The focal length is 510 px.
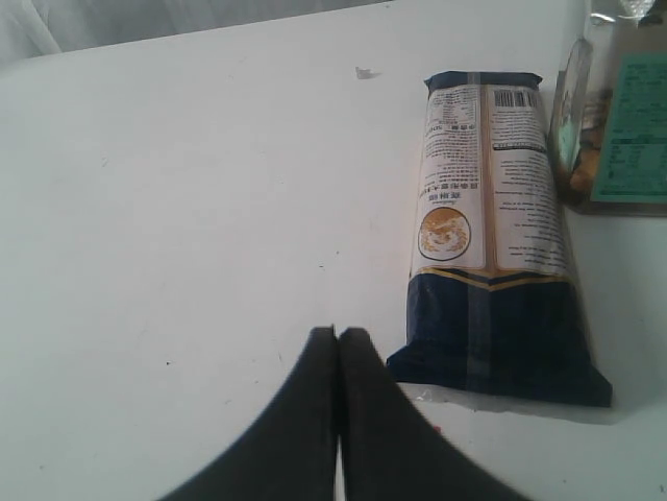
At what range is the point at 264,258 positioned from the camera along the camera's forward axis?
337 mm

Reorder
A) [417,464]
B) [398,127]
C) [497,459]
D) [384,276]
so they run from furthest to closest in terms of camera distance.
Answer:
[398,127], [384,276], [497,459], [417,464]

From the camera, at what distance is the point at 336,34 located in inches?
24.02

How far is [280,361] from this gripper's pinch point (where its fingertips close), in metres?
0.16

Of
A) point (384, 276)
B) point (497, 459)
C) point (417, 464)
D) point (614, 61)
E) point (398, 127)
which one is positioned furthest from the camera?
point (398, 127)

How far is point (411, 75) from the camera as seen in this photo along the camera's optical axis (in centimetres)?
50.2

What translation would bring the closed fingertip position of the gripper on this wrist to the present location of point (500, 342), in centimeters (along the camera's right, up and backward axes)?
(7.5, -2.1, -11.6)

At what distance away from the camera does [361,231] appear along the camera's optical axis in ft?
1.13

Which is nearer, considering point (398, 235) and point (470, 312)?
point (470, 312)

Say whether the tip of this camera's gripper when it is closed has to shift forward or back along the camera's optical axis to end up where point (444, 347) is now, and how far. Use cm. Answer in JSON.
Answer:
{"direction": "forward", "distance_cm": 11.9}

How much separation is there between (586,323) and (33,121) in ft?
1.85

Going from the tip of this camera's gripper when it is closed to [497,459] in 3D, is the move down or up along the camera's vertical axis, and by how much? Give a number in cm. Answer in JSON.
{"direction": "down", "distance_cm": 6.7}

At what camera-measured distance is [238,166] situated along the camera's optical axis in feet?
1.41

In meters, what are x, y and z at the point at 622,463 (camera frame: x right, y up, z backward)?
(0.119, -0.097, -0.212)

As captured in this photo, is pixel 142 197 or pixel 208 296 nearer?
pixel 208 296

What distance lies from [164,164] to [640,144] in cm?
35.5

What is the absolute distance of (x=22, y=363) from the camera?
0.30 meters

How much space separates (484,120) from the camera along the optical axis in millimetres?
360

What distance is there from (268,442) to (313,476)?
0.01m

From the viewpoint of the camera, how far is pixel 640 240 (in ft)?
0.99

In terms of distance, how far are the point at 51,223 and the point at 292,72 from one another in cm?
28.1

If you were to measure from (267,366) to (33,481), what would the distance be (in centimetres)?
11.9

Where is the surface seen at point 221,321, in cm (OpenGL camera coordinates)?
(-6.5, -5.5, -30.1)

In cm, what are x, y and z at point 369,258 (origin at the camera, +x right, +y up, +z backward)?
(2.4, -1.9, -32.3)

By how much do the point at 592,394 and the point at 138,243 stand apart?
0.30m

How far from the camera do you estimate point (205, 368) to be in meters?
0.28

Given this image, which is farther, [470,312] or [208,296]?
[208,296]
